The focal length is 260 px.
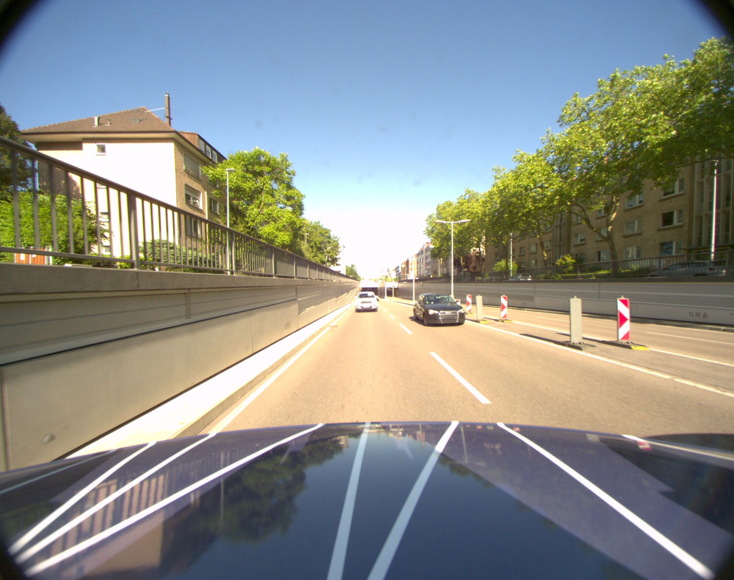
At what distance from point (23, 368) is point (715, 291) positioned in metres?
18.8

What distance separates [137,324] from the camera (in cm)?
303

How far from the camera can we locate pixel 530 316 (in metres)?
17.2

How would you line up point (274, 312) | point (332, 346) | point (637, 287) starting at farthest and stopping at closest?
point (637, 287) > point (332, 346) > point (274, 312)

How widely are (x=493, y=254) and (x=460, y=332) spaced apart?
54421 mm

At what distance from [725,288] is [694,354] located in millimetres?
7300

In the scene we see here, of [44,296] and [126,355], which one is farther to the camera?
[126,355]

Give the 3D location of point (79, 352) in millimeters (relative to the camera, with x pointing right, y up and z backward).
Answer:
(-2710, -555, -2413)

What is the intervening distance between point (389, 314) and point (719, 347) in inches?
580

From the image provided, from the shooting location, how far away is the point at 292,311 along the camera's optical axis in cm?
904

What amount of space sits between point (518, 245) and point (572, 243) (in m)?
13.1

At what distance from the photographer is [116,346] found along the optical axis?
2770 millimetres

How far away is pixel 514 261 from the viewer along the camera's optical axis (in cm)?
4835

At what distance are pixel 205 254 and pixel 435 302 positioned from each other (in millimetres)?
10999

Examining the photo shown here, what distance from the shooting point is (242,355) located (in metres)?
5.43

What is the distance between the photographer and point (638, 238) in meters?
26.6

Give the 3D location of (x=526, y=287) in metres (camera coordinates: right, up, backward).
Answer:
(14.08, 0.45, -22.97)

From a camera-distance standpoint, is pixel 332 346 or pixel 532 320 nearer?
pixel 332 346

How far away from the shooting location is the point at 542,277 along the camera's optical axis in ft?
105

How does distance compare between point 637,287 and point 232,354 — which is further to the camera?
point 637,287

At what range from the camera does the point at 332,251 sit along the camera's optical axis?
53777 mm

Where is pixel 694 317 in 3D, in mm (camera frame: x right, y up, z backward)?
(14031, -1064, -11101)

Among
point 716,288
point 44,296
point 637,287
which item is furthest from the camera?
point 637,287
